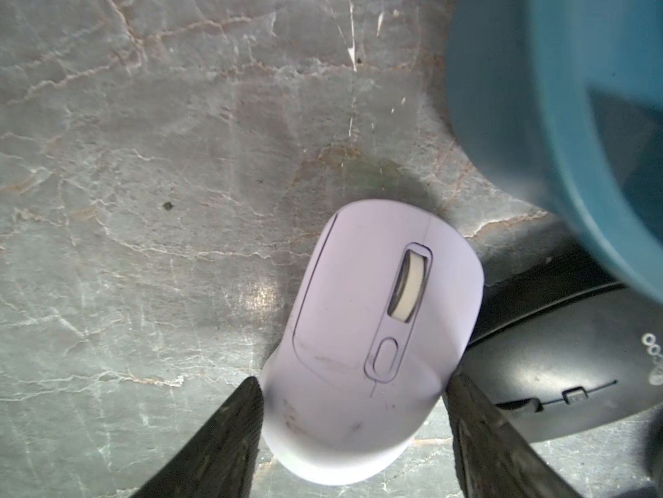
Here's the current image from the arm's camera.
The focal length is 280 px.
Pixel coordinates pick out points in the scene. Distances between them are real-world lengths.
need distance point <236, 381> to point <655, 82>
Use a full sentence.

The direct distance between point <236, 381> and point <655, 82> works out to 7.3 in.

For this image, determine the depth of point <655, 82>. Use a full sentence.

Point <655, 82> appears at a camera distance of 3.2 in.

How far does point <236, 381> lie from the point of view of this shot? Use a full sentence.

The camera sees point <236, 381> at a depth of 4.9 in.

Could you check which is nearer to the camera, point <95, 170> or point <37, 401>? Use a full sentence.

For point <95, 170> versus point <37, 401>, closer to the camera is point <95, 170>.

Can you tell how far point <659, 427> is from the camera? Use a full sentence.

The distance between the lens and point <659, 427> is 4.9 in.

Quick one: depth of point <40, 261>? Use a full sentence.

The photo places point <40, 261> at a depth of 4.5 in.

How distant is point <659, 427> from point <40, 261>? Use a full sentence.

The vector from point <40, 261> to point <659, 427> has a length of 10.9 in.

